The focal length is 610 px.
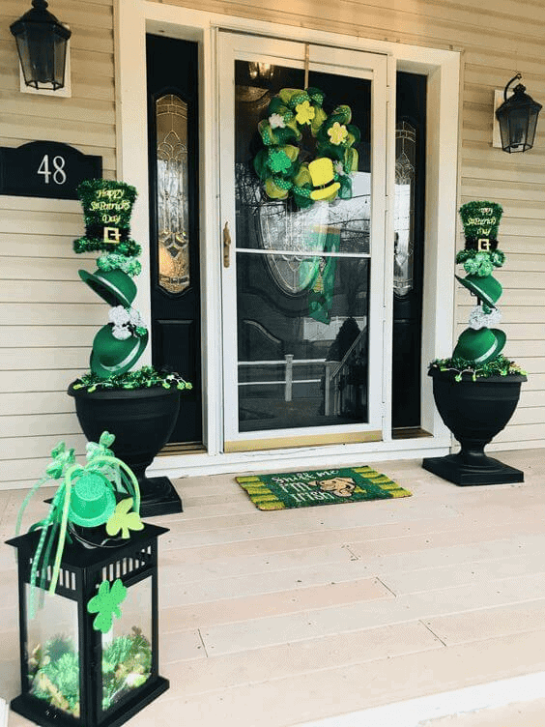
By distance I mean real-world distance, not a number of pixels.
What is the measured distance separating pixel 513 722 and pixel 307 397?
2328mm

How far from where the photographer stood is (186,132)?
345 cm

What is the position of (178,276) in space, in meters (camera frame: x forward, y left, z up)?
(3.49, 0.54, 0.50)

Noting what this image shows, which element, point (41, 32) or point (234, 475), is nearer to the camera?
point (41, 32)

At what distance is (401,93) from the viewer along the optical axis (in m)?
3.82

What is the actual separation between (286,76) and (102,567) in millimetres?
2966

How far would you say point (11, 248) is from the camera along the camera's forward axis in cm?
301

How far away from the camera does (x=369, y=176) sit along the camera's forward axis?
3.60 metres

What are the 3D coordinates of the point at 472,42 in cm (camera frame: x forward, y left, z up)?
(370, -121, 195)

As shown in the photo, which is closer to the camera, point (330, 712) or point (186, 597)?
point (330, 712)

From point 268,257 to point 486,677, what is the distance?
8.06 feet

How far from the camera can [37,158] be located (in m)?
2.99

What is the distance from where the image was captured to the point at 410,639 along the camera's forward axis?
1723 mm

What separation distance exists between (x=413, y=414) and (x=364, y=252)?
1.13 meters

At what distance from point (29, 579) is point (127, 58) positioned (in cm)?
269

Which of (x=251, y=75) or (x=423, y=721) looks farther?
(x=251, y=75)

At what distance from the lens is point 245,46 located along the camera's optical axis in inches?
129

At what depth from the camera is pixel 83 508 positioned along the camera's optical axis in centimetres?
131

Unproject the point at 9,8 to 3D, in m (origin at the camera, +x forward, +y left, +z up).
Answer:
(2.92, 1.26, 1.70)

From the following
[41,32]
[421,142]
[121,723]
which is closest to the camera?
[121,723]

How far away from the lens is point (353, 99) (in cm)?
355

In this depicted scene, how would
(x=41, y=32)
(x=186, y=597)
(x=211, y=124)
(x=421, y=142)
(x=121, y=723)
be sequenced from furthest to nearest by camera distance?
1. (x=421, y=142)
2. (x=211, y=124)
3. (x=41, y=32)
4. (x=186, y=597)
5. (x=121, y=723)

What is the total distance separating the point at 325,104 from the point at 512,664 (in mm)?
2995
